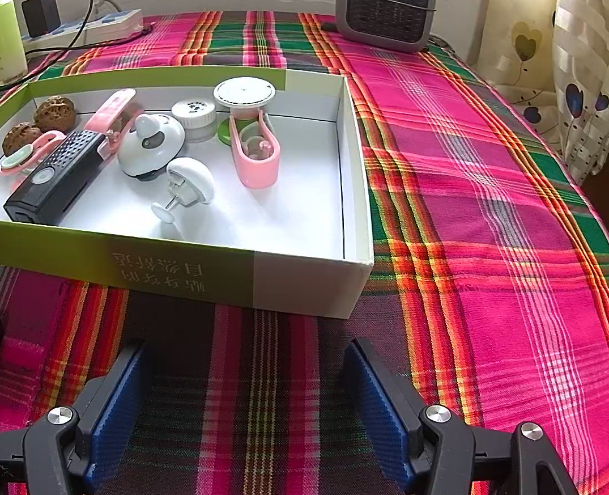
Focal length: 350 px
Tell me the distance between point x=133, y=478 and point x=45, y=423. (Unit: millimetres) No need to be exact. Number only. -> 44
Depth reading at point x=197, y=149, in millimetres? No need to be exact. Number only. -> 190
Which is further into the scene, point x=133, y=478 or point x=532, y=210? -> point x=532, y=210
What's the camera's distance to point x=164, y=413, in millimetres? No need to be exact. Number only. -> 102
I'd like the distance from the camera to point x=45, y=423. (Unit: millimetres) No need to be exact. Number only. -> 58
Depth to point x=488, y=98, please. (Unit: millimetres) No need to be exact. Number only. -> 320
